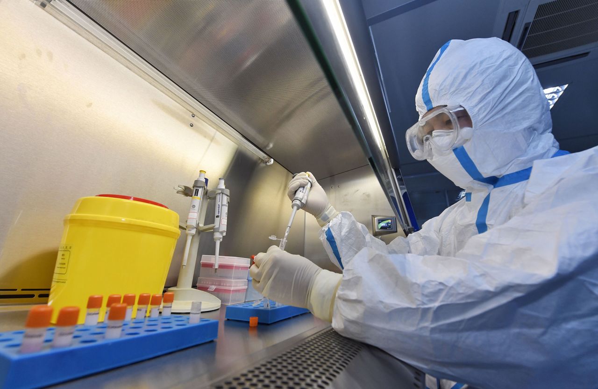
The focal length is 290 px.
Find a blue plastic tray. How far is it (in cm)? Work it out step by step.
Location: (262, 312)
Endpoints: (226, 312), (309, 311)
Size in the image = sqrt((309 - 226)^2 + (312 - 311)^2) = 83 px
Actual size ≈ 17.6 cm
Distance from the camera = focal length * actual size / size in the image = 290 * 17.6 / 83 = 61.5 cm
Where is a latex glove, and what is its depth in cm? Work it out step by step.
Location: (295, 282)
Endpoints: (254, 262), (334, 299)
Size in the image = sqrt((334 - 254)^2 + (299 - 262)^2) = 88 px
Actual size ≈ 17.7 cm
Distance from the camera = focal length * actual size / size in the image = 290 * 17.7 / 88 = 58.3 cm
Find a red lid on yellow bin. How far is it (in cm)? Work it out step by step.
Location: (132, 198)
Endpoints: (96, 194), (167, 207)
Size in the image = sqrt((167 - 96)^2 + (207 - 194)^2) = 72 px
Actual size ≈ 13.2 cm
Distance from the camera = focal length * actual size / size in the image = 290 * 13.2 / 72 = 53.2 cm
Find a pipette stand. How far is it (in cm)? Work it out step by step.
Location: (189, 270)
Endpoints: (188, 312), (190, 188)
Size in the image = sqrt((190 - 188)^2 + (312 - 188)^2) = 124 px
Actual size ≈ 29.7 cm
Distance from the camera = focal length * actual size / size in the image = 290 * 29.7 / 124 = 69.5 cm
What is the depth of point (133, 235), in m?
0.505
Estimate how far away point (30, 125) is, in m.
0.599
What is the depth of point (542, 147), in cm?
70.3
